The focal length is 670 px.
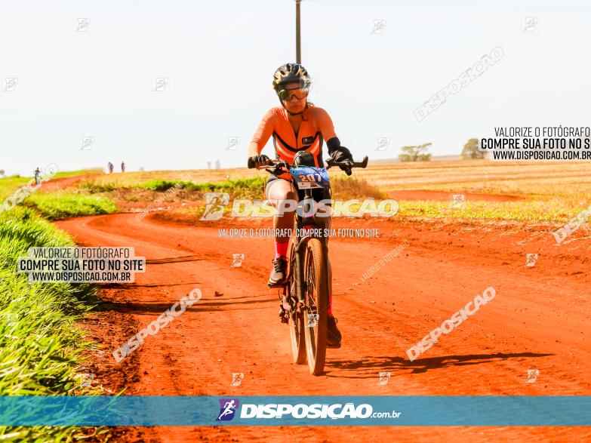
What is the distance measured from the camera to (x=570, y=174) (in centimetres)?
5502

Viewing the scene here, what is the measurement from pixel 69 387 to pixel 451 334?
4.18 metres

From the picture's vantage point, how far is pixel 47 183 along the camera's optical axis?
6747 cm

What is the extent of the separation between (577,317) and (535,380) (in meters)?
3.16

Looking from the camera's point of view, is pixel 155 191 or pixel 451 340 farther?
pixel 155 191

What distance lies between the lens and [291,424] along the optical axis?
4.80 m

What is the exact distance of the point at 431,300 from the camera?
9723 mm

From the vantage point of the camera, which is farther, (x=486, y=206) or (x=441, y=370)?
(x=486, y=206)

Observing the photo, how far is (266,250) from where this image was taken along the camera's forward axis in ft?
54.1

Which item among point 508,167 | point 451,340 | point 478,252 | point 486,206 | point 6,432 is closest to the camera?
point 6,432

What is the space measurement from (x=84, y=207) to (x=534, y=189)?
25.8 metres

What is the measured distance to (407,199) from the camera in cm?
3287

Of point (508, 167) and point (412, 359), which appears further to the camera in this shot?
point (508, 167)

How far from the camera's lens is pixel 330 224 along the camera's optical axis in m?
6.15

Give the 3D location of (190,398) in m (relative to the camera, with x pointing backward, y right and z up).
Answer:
(-5.38, -0.84, -1.42)

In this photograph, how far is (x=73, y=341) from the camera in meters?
6.84

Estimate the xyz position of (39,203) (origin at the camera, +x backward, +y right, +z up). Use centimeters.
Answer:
(-3708, -1404, 99)

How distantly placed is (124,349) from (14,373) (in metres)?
2.55

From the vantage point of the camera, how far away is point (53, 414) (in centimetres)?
440

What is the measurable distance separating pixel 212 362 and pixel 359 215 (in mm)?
15664

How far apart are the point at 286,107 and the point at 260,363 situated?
2.59m

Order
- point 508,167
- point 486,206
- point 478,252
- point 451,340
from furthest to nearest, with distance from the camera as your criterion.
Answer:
1. point 508,167
2. point 486,206
3. point 478,252
4. point 451,340

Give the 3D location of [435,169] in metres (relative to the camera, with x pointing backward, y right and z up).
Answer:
(-77.90, 16.27, 6.07)
